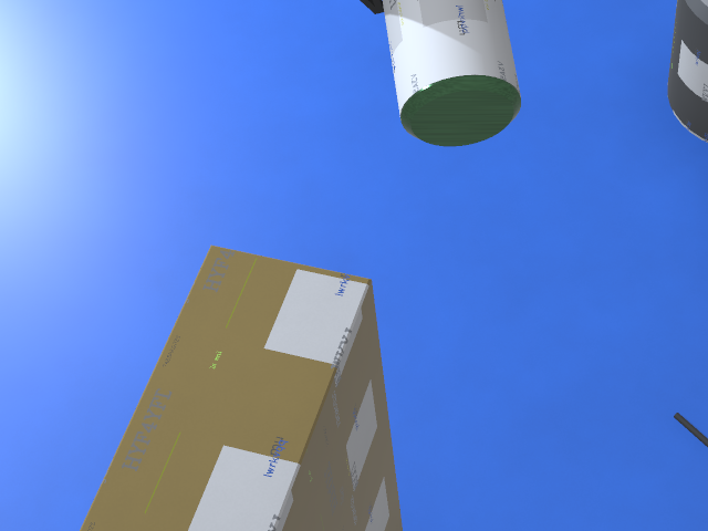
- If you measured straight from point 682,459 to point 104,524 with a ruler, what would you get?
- 0.329 m.
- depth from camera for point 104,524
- 0.521 m.
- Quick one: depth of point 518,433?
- 0.765 m.
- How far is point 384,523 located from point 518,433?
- 0.108 m.
